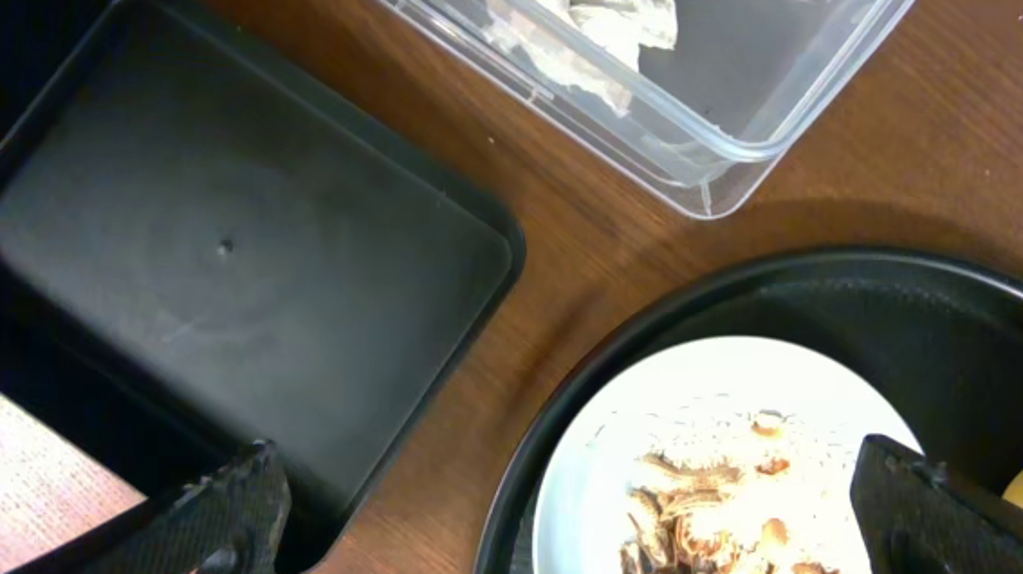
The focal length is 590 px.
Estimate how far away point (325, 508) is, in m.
0.282
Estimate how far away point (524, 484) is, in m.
0.275
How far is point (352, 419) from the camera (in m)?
0.287
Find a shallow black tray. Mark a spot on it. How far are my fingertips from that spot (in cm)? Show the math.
Where the fingertips would meet: at (570, 471), depth ≈ 9.5 cm
Shallow black tray: at (258, 269), depth ≈ 29.3 cm
Forward = object depth − fingertip depth = 29.3 − 9.5 = 19.8 cm
Right of the fingertips ≈ -15.8 cm
Down from the fingertips ≈ -3.1 cm
Distance = √(forward² + right² + down²) = √(19.8² + (-15.8)² + (-3.1)²) = 25.5 cm
